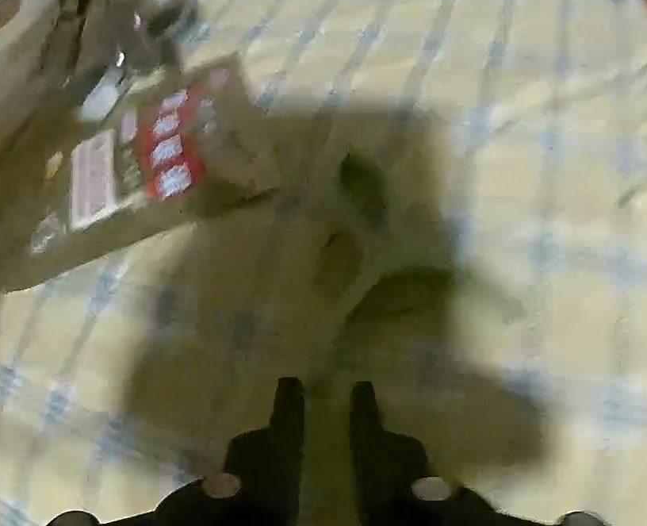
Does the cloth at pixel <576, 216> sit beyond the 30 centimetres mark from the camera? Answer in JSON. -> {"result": false}
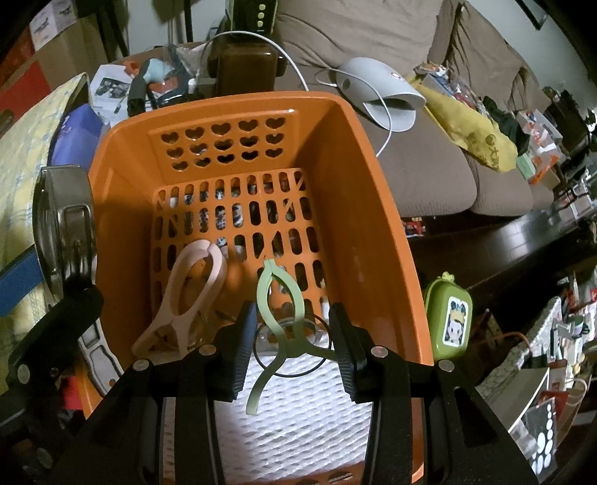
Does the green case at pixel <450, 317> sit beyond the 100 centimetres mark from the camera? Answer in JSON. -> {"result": false}
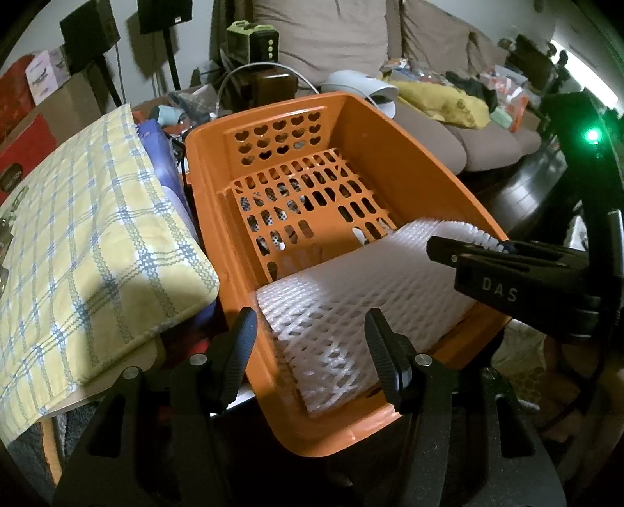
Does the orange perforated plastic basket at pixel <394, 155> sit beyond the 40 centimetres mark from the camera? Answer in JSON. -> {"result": false}
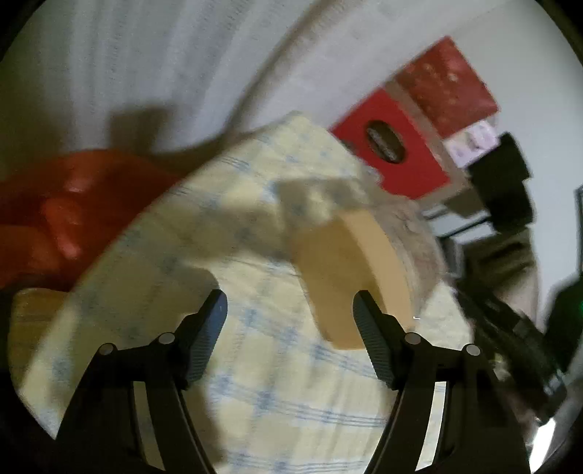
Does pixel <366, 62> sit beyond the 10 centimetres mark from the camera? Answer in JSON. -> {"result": true}
